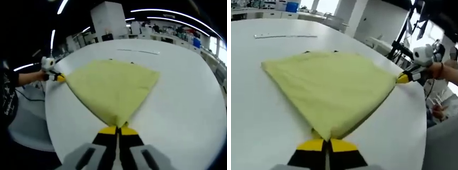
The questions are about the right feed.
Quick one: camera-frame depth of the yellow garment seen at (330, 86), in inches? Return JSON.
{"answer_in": 8.0}

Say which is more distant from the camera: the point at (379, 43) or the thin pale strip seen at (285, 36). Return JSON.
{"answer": "point at (379, 43)"}

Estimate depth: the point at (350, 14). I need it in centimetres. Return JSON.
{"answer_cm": 387.7}

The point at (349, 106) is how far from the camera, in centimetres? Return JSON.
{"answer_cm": 17.9}

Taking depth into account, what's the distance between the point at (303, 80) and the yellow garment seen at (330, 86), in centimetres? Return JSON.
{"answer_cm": 4.9}

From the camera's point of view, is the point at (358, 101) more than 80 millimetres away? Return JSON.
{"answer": true}

